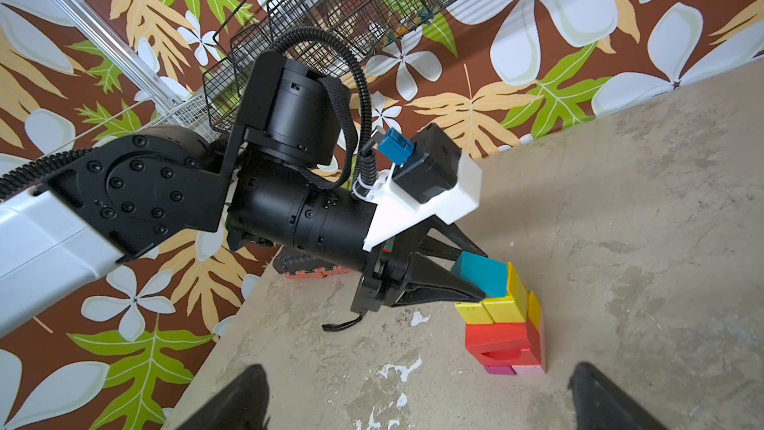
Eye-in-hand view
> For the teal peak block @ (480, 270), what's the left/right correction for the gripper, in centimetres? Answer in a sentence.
Seen from the wrist camera, the teal peak block @ (480, 270) is offset from the fingertips by 6 centimetres right.
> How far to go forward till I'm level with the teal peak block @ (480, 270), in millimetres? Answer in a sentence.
Along the tool axis, the teal peak block @ (480, 270) sits beyond the tool tip by 149 millimetres.
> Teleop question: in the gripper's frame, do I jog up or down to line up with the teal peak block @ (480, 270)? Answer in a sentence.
To aim directly at the teal peak block @ (480, 270), the end effector must shift, in its own frame, down.
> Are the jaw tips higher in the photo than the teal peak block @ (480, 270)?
No.
